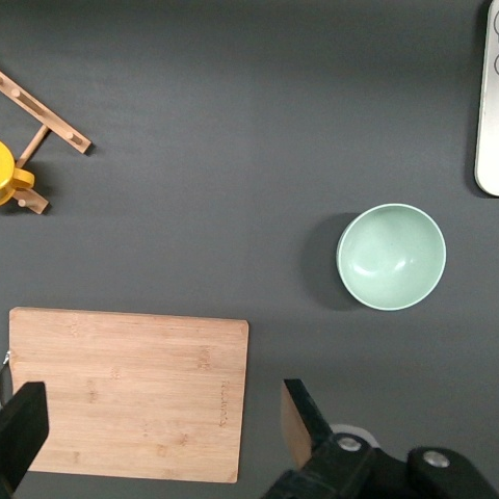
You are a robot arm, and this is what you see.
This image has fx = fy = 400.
The axial distance from the jaws to the cutting board at (145, 389) is 38.9 centimetres.
With respect to the gripper tips, the lateral displacement of the cutting board at (145, 389) is 5.6 centimetres to the left.
